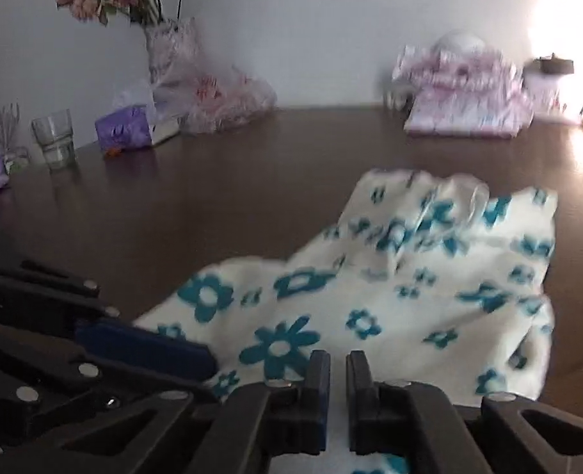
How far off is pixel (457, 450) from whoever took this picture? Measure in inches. 2.6 inches
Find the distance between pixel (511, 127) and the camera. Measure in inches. 22.3 inches
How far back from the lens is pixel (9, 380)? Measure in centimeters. 12.1 centimeters
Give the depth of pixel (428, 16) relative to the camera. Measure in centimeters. 77.1 centimeters
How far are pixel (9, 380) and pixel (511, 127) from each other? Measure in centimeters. 60.8 centimeters
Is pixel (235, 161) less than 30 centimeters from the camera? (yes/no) no
